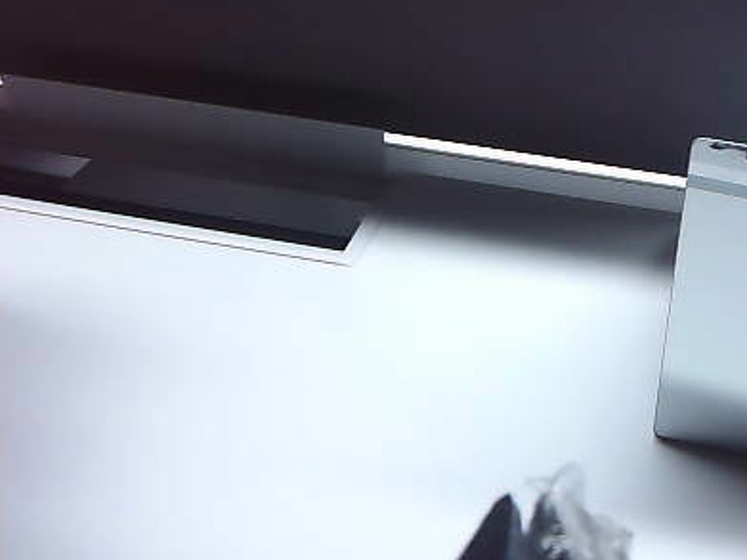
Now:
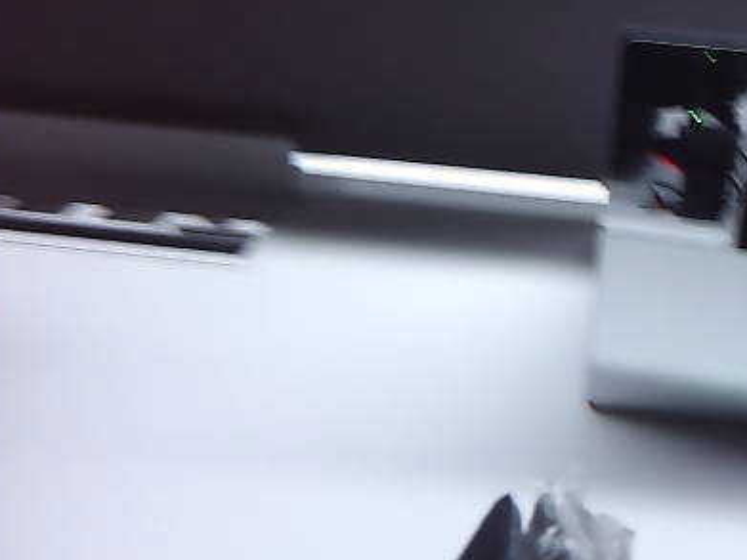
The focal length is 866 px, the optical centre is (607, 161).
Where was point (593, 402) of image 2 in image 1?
[659, 432]
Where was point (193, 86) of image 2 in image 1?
[286, 69]
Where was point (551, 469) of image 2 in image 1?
[620, 506]
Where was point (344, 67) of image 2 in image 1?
[428, 61]
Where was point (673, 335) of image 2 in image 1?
[736, 394]
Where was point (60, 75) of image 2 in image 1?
[161, 52]
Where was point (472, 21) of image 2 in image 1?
[553, 27]
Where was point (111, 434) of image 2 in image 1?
[243, 452]
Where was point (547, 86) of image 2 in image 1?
[624, 88]
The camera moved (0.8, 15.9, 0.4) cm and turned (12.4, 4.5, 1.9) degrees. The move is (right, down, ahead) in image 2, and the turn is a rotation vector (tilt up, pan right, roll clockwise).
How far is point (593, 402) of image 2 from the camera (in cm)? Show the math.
Match in image 1: (659, 432)
Lens distortion: small
With the camera's turn undone = (659, 432) rotated by (-12.4, -4.5, -1.9) degrees = (606, 655)
Shift in y = 655 - 402 = 253 px
Pixels from centre = 655 - 161 = 494 px
Depth = (focal length * move down - pixels from centre * move ahead) / shift = (866 * 15.9 - 494 * 0.4) / 253 = (13769.4 - 197.6) / 253 = 13571.8 / 253 = 53.6 cm
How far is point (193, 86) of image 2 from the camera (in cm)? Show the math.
Match in image 1: (286, 69)
Lens distortion: small
With the camera's turn undone = (286, 69) rotated by (-12.4, -4.5, -1.9) degrees = (205, 270)
Shift in y = 270 - 86 = 184 px
Pixels from centre = 270 - 161 = 109 px
Depth = (focal length * move down - pixels from centre * move ahead) / shift = (866 * 15.9 - 109 * 0.4) / 184 = (13769.4 - 43.6) / 184 = 13725.8 / 184 = 74.6 cm
